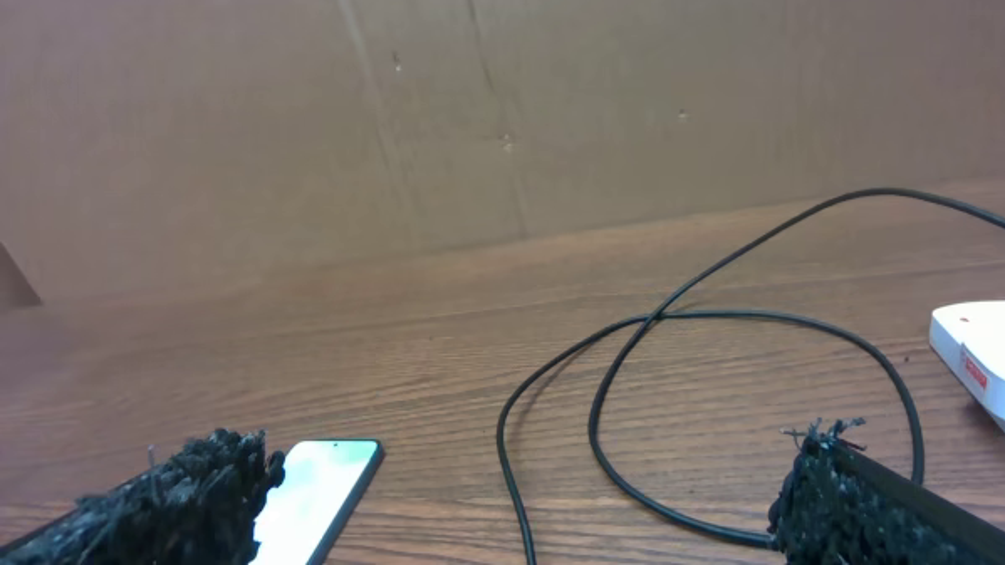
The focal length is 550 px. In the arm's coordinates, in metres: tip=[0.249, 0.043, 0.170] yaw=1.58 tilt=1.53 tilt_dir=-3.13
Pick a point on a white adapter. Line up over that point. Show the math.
White adapter: pixel (1000, 339)
Spot straight below the gripper: below the image
Gap right in the image ≈ 0.210 m
Gap up in the image ≈ 0.155 m
Image right, in the arm's axes = (cos(yaw), sin(yaw)) = (cos(1.58), sin(1.58)) = (-0.009, 1.000)
Image up, in the arm's axes = (-sin(yaw), cos(yaw)) = (-1.000, -0.009)
Move = gap right * image right + gap up * image up = 0.210 * (-0.009, 1.000) + 0.155 * (-1.000, -0.009) = (-0.157, 0.209) m
Goal = tip + move = (0.249, 0.043) + (-0.157, 0.209) = (0.092, 0.252) m
Distance to move = sqrt((-0.157)^2 + 0.209^2) = 0.261 m
Already lined up (within 0.02 m)? 0.261 >= 0.02, so no
